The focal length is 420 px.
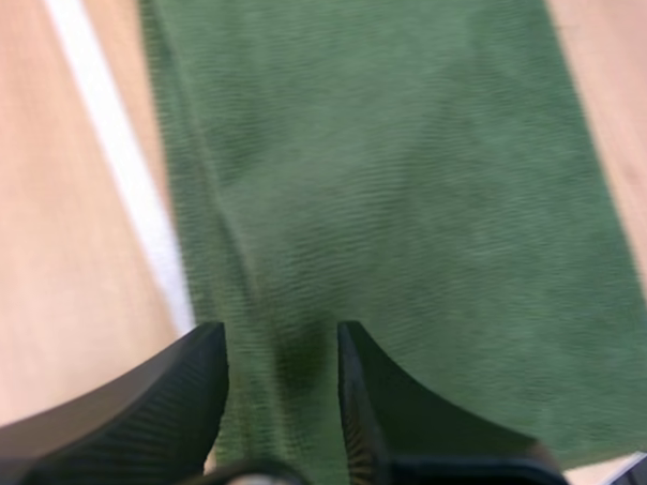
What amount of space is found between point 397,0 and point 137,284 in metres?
0.179

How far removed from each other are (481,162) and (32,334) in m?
0.198

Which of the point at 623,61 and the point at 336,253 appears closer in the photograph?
the point at 336,253

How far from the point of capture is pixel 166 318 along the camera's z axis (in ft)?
0.523

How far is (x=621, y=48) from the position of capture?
232mm

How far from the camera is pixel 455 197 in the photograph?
0.190 m

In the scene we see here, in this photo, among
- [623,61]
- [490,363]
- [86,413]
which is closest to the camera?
[86,413]

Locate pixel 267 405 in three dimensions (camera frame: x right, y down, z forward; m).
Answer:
(-0.019, 0.055, 0.141)

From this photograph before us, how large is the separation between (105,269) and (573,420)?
20.9 centimetres

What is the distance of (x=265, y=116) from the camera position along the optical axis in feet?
0.583

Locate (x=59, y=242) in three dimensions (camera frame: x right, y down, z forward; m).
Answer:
(-0.098, 0.000, 0.155)

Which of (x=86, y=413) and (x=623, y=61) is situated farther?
(x=623, y=61)

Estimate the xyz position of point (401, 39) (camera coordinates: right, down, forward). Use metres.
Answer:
(0.038, -0.099, 0.198)

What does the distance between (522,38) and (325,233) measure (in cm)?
15.4

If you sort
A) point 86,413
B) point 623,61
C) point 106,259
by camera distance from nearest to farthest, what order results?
1. point 86,413
2. point 106,259
3. point 623,61

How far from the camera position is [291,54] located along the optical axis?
0.607ft

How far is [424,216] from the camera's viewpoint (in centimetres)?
18.4

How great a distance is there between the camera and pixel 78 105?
0.536ft

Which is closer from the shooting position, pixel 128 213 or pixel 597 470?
pixel 128 213

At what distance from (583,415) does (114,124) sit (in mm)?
239

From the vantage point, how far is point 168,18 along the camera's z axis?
0.175 m

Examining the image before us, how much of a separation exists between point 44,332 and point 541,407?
203mm

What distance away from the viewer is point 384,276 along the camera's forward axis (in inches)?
6.92
